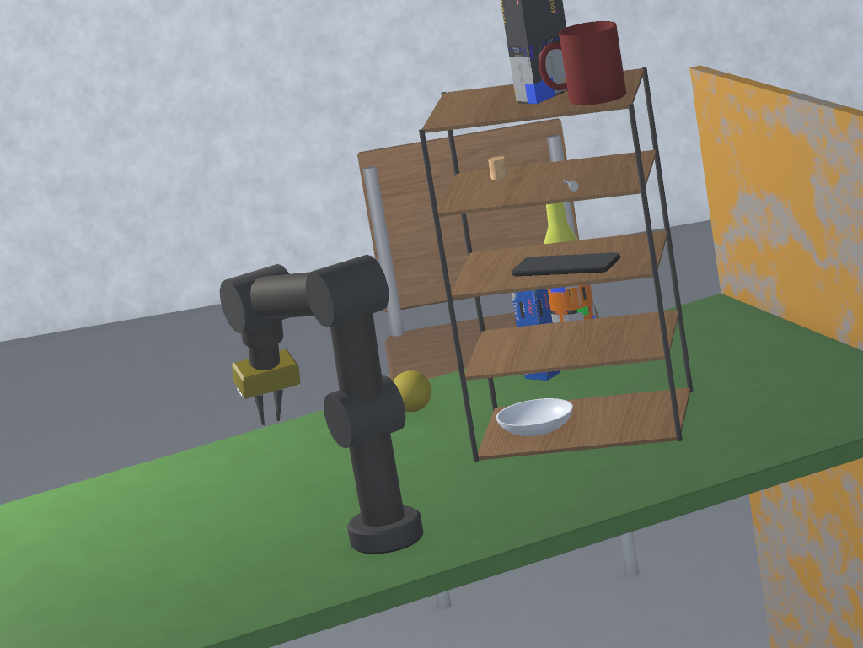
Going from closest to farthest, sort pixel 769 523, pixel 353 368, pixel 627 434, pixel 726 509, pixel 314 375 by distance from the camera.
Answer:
pixel 353 368 < pixel 627 434 < pixel 769 523 < pixel 726 509 < pixel 314 375

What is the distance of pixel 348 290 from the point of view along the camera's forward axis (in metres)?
4.44

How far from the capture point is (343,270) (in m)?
4.46

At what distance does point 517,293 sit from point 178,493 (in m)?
0.66

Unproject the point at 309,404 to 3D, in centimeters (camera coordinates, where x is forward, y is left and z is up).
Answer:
(770.2, 29.5, -19.5)

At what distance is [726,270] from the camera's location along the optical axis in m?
5.46

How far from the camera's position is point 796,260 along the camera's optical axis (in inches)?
205.35

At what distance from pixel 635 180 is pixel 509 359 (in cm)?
35.1

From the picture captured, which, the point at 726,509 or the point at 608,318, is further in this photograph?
the point at 726,509

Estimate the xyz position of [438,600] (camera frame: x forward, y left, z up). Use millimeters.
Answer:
(6310, -14, -549)

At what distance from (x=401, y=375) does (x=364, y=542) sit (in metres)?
0.61

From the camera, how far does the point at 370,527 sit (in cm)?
456.8

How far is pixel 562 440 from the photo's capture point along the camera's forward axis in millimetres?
4884

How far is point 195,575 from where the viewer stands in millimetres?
4596

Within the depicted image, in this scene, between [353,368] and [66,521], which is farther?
[66,521]

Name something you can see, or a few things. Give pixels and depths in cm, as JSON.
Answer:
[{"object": "mug", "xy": [588, 63], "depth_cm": 468.0}, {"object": "cylinder", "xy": [497, 168], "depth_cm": 488.7}]

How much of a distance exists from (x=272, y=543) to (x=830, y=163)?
109.8 centimetres

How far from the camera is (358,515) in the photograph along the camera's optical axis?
4.63 meters
